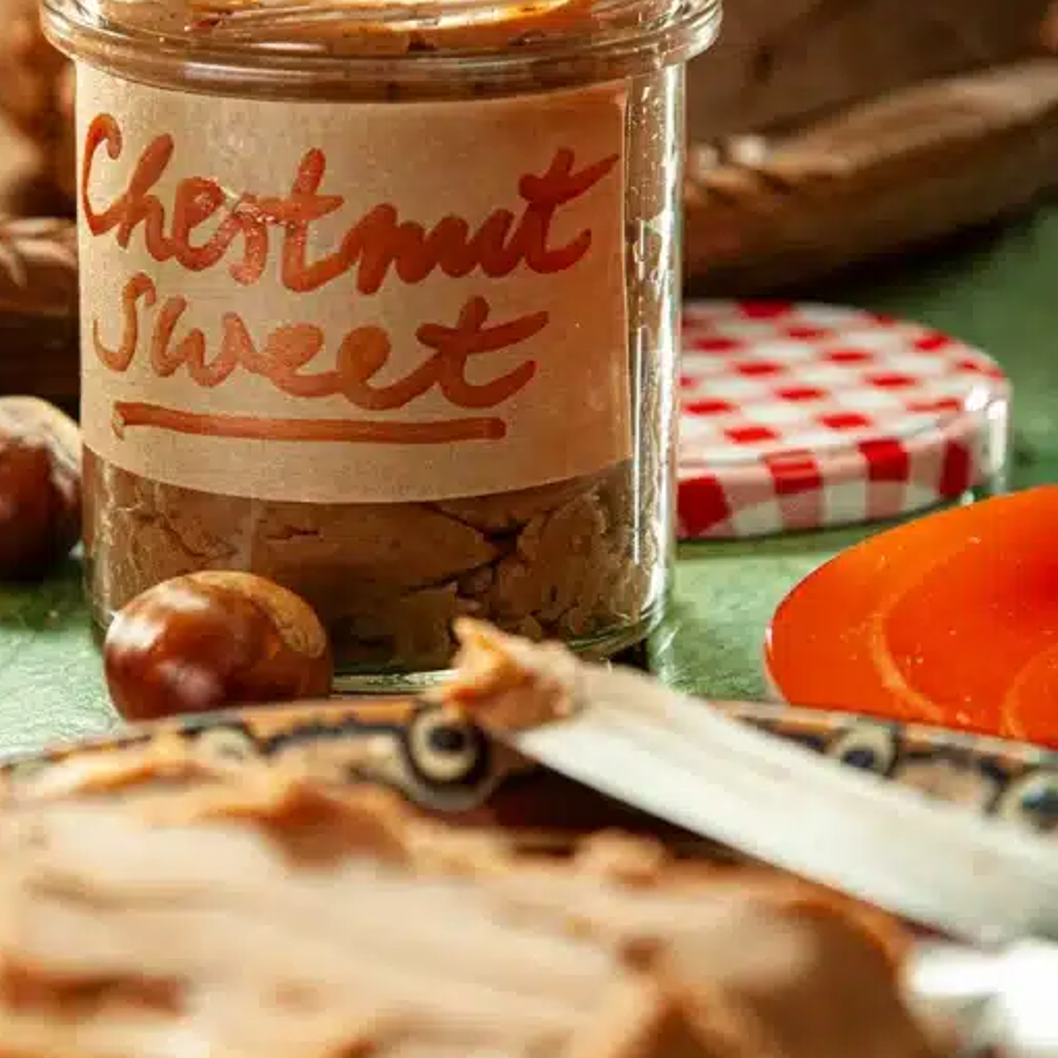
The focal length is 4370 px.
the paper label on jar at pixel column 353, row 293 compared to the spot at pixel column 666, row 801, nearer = the spot at pixel column 666, row 801
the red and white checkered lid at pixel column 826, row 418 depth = 24.7 in
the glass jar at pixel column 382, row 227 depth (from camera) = 20.2 in
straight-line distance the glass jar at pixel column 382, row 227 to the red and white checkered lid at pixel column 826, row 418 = 5.3 in
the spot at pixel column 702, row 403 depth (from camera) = 25.3 in
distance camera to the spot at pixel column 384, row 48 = 20.0 in
